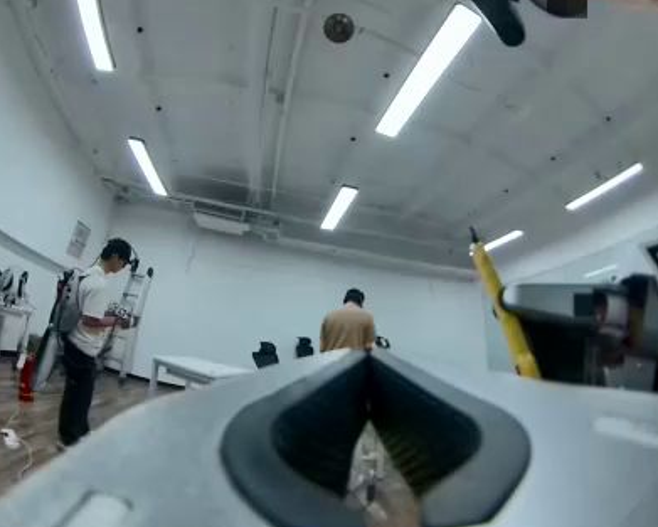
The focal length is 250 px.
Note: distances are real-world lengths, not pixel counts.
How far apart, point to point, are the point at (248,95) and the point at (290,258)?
about 2.7 m
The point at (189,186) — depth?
about 3.8 m
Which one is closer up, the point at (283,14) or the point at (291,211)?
the point at (283,14)
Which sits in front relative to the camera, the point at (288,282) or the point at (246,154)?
the point at (246,154)
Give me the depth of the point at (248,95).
about 2.1 m
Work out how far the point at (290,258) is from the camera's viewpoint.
about 4.3 m
